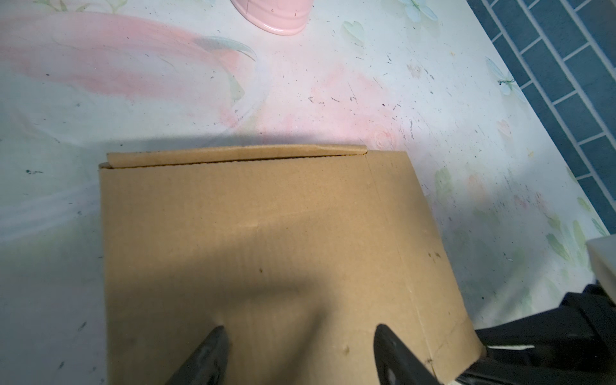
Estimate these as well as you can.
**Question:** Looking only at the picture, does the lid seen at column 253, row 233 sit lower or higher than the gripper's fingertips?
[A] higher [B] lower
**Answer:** A

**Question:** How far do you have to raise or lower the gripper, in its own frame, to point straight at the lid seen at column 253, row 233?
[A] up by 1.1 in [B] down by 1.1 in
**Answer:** A

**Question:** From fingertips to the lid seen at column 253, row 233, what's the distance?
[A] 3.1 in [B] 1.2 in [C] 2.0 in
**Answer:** C

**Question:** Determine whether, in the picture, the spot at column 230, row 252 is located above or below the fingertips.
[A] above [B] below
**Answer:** A

